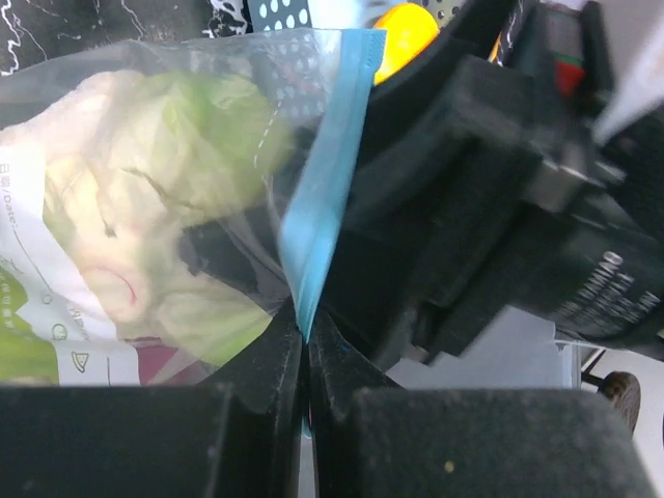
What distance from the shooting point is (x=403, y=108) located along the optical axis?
0.148m

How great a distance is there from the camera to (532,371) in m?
0.792

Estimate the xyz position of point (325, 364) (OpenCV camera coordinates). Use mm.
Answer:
(-1, 23, 88)

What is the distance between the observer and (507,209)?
10.5 centimetres

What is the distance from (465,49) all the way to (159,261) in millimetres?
117

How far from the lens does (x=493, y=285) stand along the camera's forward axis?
0.387 feet

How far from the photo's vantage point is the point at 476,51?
0.438 feet

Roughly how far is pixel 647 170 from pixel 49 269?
17.9 centimetres

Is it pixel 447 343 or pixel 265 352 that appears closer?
pixel 265 352

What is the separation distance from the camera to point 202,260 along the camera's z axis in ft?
0.494

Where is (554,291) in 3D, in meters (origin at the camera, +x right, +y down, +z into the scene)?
(0.060, 0.011, 0.124)

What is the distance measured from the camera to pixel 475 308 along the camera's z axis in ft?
0.401

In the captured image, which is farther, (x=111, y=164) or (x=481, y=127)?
(x=111, y=164)

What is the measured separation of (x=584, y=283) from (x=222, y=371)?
3.82 inches

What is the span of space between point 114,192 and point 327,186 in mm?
75

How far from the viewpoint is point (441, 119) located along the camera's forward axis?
0.100 metres

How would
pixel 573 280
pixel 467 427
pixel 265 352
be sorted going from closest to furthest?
pixel 467 427
pixel 265 352
pixel 573 280
